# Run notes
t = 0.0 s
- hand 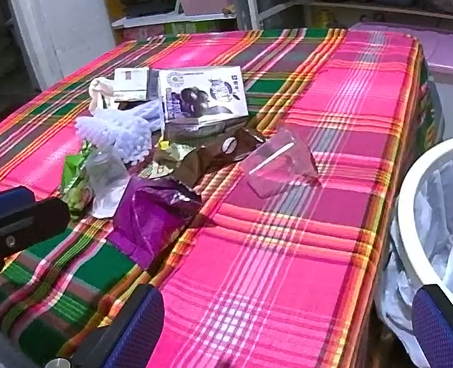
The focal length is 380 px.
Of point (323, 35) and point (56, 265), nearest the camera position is point (56, 265).
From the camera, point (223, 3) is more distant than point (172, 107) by 33.7 in.
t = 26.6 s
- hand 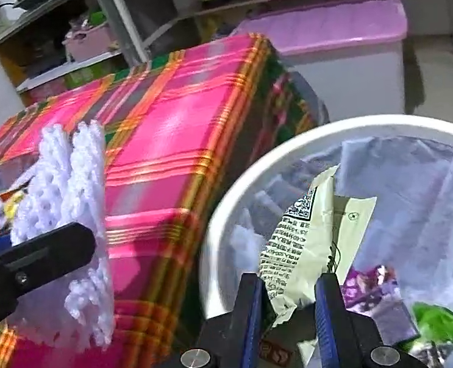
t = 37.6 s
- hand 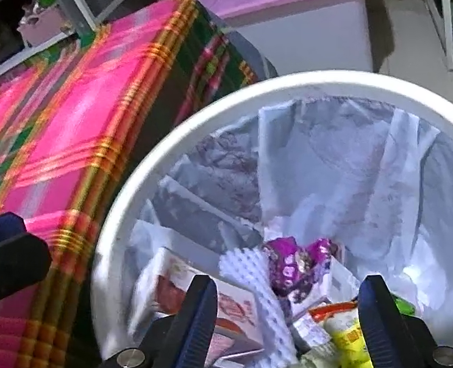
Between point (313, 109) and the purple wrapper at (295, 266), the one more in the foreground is point (313, 109).
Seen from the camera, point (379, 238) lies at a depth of 11.6 in.
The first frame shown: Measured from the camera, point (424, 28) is 41.5 in away.
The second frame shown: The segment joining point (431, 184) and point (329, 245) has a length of 8.4 in.
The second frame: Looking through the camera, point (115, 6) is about 41.8 in away.
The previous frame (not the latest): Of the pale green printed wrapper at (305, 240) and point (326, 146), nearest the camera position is the pale green printed wrapper at (305, 240).
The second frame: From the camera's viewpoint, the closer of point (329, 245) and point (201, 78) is point (329, 245).
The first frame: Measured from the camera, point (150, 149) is 12.7 in away.
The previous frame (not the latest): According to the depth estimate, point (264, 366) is 4.7 in from the camera.
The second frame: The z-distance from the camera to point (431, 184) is 11.3 in.
